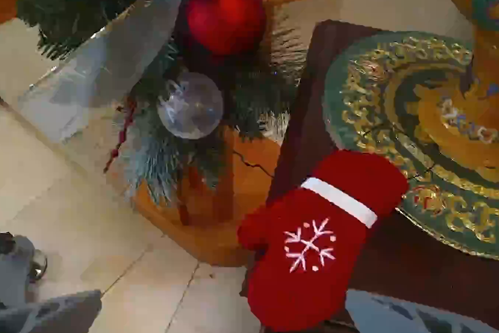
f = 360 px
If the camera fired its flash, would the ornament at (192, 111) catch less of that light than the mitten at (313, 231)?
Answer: yes
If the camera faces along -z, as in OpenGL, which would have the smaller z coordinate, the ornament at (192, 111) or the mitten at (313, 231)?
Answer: the ornament
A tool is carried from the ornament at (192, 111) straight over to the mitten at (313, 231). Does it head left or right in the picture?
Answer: right
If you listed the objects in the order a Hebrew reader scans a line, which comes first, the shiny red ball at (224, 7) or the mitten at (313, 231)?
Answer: the mitten
